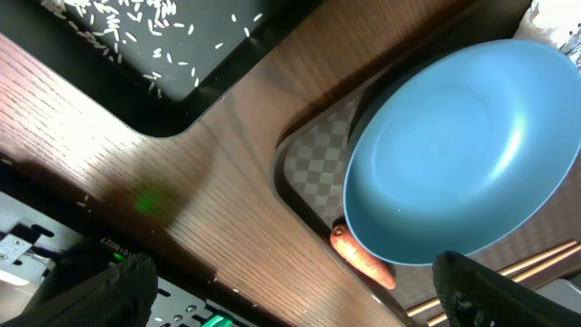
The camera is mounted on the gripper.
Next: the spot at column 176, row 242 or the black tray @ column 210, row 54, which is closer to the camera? The black tray @ column 210, row 54.
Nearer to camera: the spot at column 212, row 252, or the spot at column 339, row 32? The spot at column 339, row 32.
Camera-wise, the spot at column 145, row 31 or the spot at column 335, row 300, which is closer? The spot at column 145, row 31.
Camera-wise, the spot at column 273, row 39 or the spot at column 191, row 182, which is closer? The spot at column 273, row 39.
